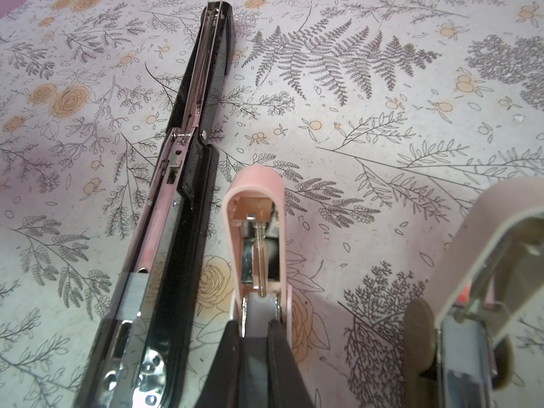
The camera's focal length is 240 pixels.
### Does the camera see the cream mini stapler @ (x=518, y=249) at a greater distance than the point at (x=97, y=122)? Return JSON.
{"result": false}

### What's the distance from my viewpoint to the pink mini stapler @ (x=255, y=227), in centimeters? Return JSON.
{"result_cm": 9.1}

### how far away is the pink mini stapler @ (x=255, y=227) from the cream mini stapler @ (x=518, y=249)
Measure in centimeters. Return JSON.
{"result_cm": 8.4}

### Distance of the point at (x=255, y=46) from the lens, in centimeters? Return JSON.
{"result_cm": 22.3}

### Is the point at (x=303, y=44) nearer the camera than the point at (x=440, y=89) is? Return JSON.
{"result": false}

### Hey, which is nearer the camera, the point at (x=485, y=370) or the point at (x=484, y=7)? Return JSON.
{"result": "point at (x=485, y=370)"}

